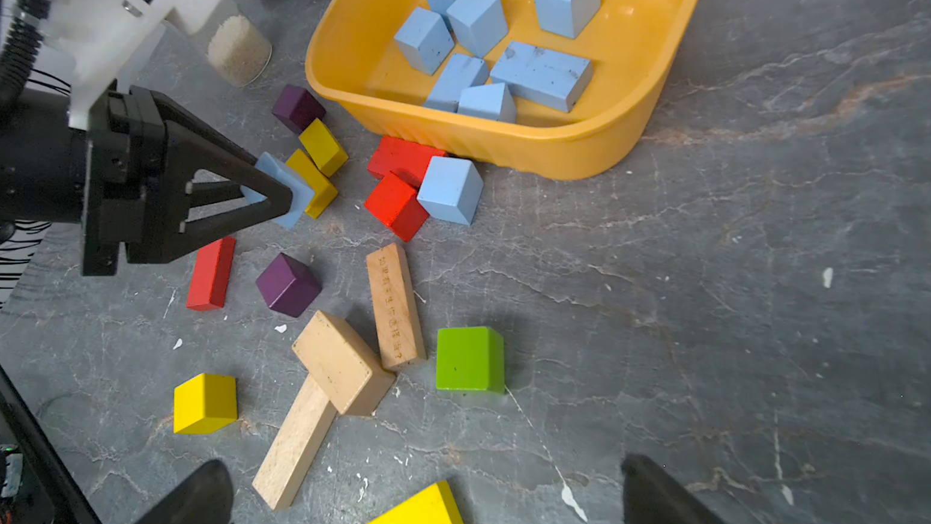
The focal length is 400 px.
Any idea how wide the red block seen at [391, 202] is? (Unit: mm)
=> 39 mm.
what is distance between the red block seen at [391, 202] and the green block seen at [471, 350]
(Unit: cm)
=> 10.7 cm.
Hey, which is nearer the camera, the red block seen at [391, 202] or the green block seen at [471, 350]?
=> The green block.
